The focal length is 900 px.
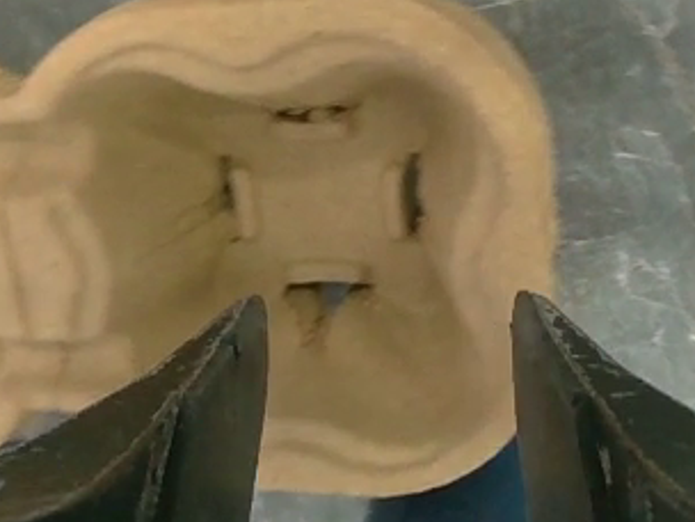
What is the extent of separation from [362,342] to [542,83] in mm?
74

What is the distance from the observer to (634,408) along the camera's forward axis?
0.096 meters

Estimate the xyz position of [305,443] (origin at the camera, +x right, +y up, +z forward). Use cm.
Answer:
(-0.9, -3.8, 19.2)

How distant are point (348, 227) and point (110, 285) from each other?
0.056 metres

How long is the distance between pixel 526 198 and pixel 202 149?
3.30 inches

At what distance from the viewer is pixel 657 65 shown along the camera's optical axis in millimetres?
200

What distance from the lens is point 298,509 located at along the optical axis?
280mm

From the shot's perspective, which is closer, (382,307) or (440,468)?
(440,468)

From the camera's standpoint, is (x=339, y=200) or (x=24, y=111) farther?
(x=339, y=200)

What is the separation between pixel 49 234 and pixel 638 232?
0.448ft

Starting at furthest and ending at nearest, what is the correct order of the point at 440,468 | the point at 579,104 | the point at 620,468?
the point at 579,104 > the point at 440,468 > the point at 620,468

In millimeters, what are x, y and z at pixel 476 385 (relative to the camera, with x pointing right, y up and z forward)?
(26, -25, 183)

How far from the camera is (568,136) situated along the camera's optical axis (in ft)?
0.697

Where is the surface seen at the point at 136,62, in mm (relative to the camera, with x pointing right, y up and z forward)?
(-39, 37, 166)

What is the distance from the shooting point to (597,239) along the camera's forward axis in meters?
0.222

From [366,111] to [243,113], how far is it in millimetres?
28

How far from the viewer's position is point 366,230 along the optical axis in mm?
213

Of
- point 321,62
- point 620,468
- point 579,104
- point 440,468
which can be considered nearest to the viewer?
point 620,468

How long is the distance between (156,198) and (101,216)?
16 mm

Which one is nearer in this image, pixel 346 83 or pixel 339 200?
pixel 346 83

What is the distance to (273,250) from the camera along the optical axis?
22.1 cm

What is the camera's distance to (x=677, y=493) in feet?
0.236

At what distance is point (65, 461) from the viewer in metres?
0.086
